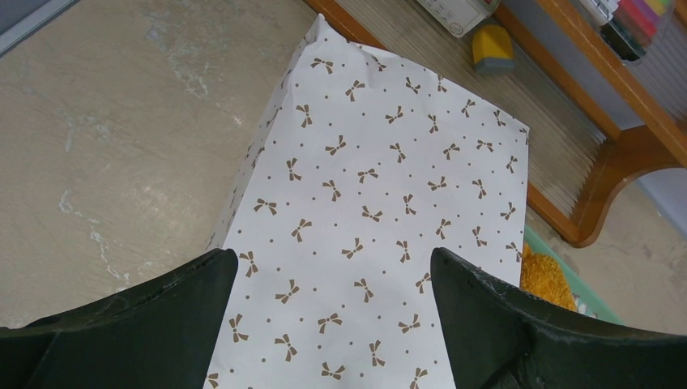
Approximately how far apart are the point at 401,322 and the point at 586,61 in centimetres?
41.5

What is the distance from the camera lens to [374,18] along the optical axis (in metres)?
0.390

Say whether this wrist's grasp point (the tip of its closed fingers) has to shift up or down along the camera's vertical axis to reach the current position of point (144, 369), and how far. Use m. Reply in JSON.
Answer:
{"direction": "down", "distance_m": 0.017}

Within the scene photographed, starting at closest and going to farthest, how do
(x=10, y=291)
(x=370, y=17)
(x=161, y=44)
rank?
(x=10, y=291), (x=161, y=44), (x=370, y=17)

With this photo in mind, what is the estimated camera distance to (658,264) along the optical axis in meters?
0.518

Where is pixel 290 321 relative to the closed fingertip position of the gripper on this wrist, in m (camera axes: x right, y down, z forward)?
(-0.033, 0.062, 0.094)

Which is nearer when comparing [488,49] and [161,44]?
[161,44]

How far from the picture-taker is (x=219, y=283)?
0.426ft

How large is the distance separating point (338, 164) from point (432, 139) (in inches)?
3.62

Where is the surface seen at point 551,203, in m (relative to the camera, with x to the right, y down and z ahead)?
(0.251, 0.006, 0.429)

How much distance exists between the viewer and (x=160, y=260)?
0.293 metres

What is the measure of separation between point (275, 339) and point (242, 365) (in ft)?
0.084

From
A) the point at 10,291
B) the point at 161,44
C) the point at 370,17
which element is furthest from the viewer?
the point at 370,17

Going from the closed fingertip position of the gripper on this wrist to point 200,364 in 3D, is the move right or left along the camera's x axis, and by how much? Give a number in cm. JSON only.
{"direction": "left", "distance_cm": 4.2}

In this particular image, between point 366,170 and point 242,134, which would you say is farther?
point 242,134

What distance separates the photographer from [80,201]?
27.7 cm

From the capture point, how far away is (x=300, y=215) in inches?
10.46

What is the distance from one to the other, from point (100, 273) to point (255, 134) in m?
0.167

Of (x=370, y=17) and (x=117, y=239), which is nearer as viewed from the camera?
(x=117, y=239)

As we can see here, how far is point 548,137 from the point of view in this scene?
1.518 feet

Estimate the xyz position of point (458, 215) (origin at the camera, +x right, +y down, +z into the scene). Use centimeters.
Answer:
(9.5, 1.5, 30.1)

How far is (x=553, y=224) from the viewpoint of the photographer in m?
0.430

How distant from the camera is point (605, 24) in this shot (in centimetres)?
27.2

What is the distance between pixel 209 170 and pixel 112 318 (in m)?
0.257

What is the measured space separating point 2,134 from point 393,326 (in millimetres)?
332

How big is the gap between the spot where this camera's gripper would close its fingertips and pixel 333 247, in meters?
0.120

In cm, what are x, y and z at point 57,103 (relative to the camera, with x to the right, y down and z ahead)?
(-23.6, -7.7, 27.9)
